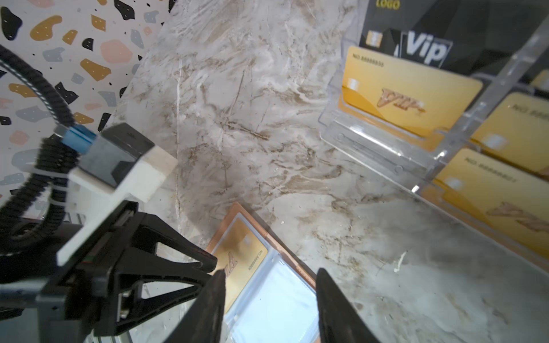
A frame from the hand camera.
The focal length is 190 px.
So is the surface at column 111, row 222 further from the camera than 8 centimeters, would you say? yes
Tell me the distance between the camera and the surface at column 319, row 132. Around 22.1 centimeters.
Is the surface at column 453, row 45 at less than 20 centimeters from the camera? yes
